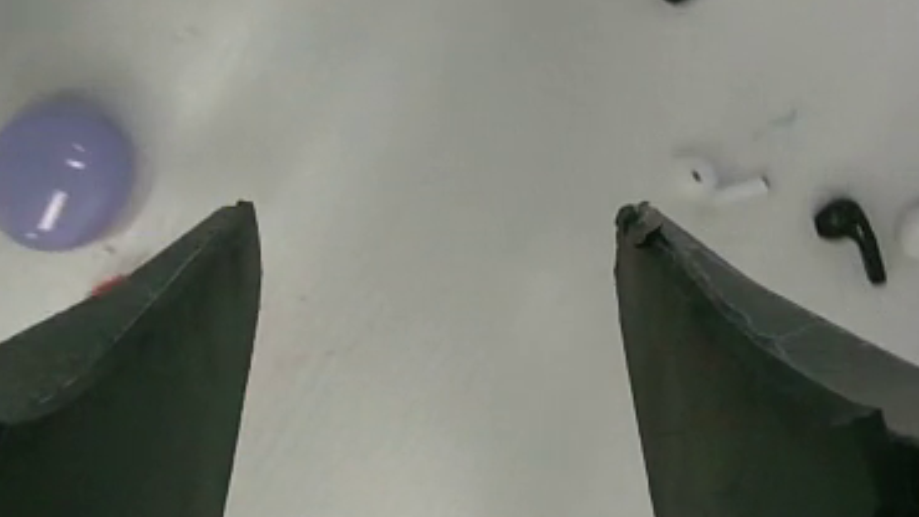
<question>Left of the end effector or right of it, where's the black earbud at <838, 222>?</question>
<answer>right</answer>
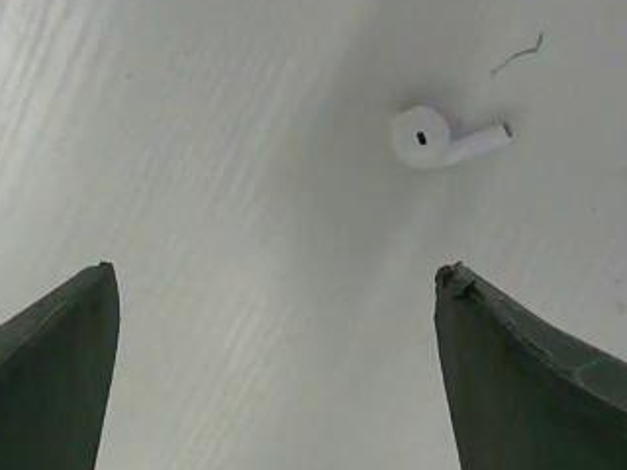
<question>Left of the end effector or right of it, where's the white earbud at <424, 143>?</question>
<answer>right</answer>
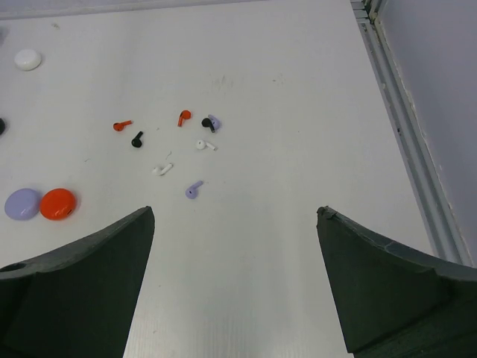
<question>Left of the end effector or right of it, where's the round lavender case at <22, 204>?</question>
<answer>left</answer>
